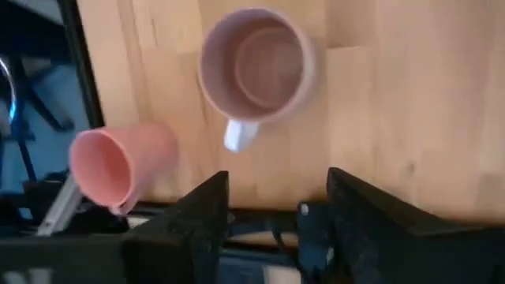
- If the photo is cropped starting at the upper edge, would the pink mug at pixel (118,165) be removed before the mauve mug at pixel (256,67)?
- no
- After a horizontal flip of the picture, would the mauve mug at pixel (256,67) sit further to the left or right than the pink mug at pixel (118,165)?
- left
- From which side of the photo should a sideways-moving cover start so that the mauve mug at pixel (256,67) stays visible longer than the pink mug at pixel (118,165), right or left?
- left
